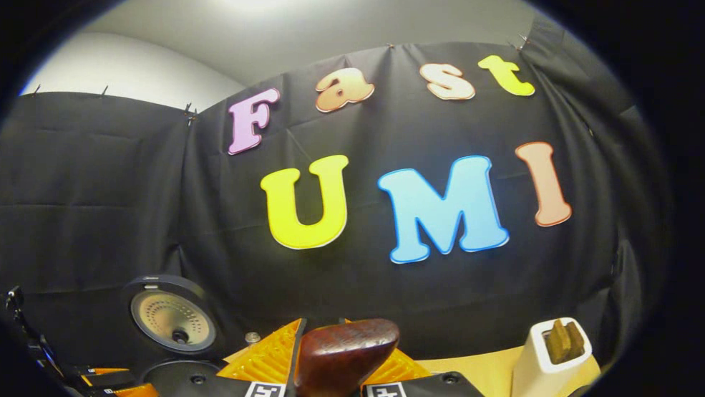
### Nearer to camera: the wooden spoon at (341, 362), or the spot at pixel (256, 152)?
That's the wooden spoon at (341, 362).

### what depth is the spot at pixel (207, 196) at
Around 33.4 inches.

### What's the distance from my viewpoint to the spot at pixel (476, 98)?
Around 27.4 inches.

